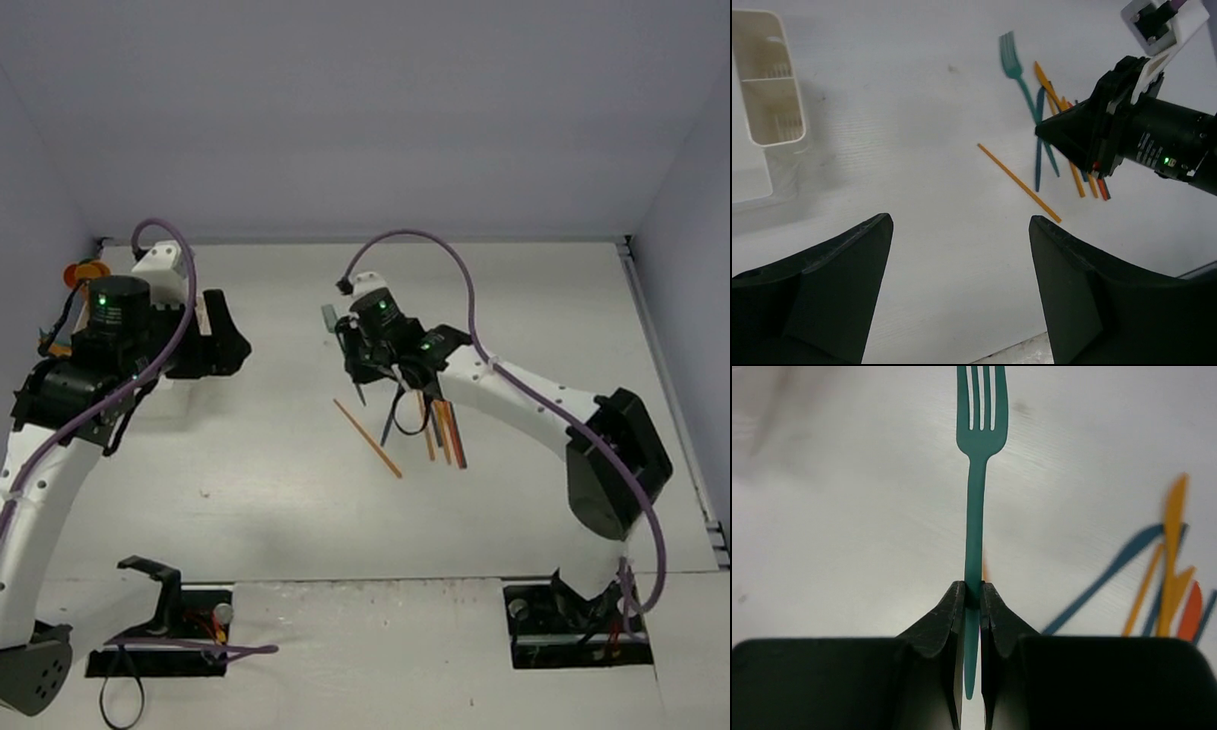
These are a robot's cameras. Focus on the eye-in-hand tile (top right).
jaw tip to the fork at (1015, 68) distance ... 414 millimetres
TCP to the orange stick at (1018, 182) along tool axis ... 225 millimetres
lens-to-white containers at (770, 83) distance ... 272 millimetres
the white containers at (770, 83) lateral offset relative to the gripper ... 182 millimetres to the left
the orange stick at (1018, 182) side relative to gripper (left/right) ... right
